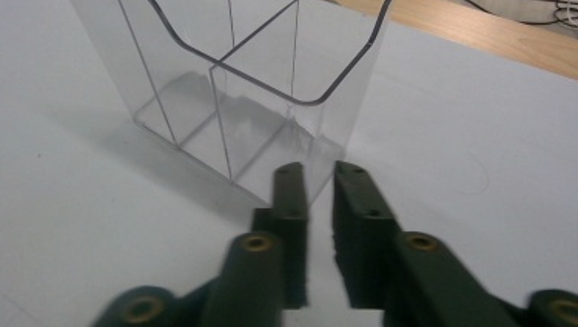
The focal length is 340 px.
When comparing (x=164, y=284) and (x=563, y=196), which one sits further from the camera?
(x=563, y=196)

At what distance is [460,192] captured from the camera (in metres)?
0.19

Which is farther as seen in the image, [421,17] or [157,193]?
[421,17]

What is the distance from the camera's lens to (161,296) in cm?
5.9

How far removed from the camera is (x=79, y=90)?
0.23m

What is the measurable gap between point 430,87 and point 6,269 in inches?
10.72

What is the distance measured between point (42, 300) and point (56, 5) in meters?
0.24

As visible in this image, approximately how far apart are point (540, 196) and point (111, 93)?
0.910 feet

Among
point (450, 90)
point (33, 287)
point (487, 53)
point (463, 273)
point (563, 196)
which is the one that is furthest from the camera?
point (487, 53)

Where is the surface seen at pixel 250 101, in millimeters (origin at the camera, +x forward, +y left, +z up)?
(123, 14, 23)

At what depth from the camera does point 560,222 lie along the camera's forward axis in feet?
0.61

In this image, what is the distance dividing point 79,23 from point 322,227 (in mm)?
250

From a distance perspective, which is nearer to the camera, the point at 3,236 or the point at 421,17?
the point at 3,236

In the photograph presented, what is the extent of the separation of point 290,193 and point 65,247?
0.462 feet

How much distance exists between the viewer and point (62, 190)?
7.22 inches

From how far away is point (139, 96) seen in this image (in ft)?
0.60

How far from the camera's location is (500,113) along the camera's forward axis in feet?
0.76

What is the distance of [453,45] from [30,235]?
31.1 cm

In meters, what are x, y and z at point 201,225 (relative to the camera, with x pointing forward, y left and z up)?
(0.176, 0.046, -0.033)

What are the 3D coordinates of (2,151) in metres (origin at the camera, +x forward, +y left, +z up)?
(0.196, 0.169, 0.007)

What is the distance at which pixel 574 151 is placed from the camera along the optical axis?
0.22 metres

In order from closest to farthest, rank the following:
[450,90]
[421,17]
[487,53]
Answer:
[450,90], [487,53], [421,17]

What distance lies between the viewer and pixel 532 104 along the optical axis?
0.24 m
